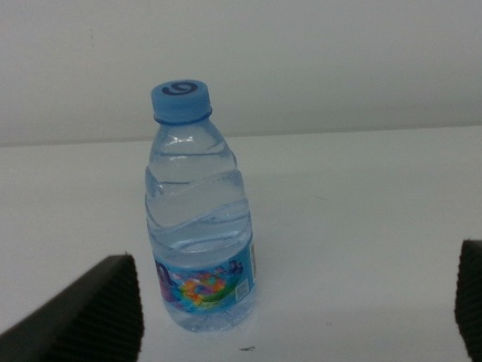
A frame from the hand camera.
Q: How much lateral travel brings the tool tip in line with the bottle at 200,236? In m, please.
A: It comes to 0.053 meters left.
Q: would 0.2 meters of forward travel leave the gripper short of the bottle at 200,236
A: No
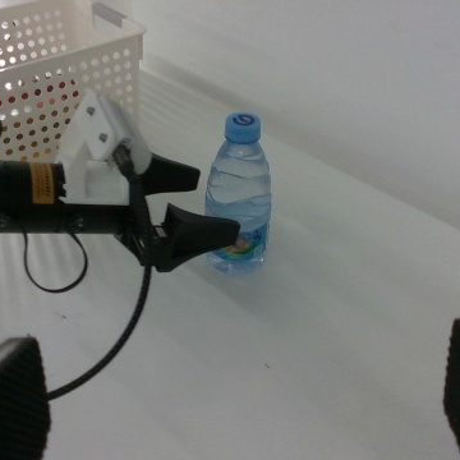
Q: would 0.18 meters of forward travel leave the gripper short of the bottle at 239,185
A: Yes
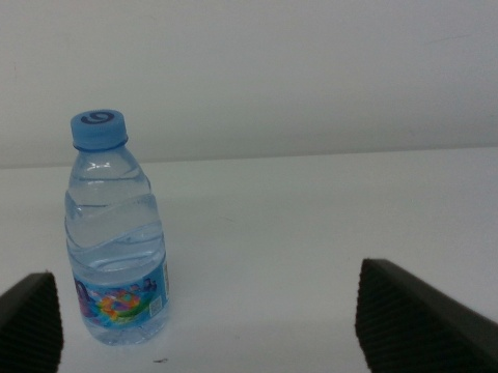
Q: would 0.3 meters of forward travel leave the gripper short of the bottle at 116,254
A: No
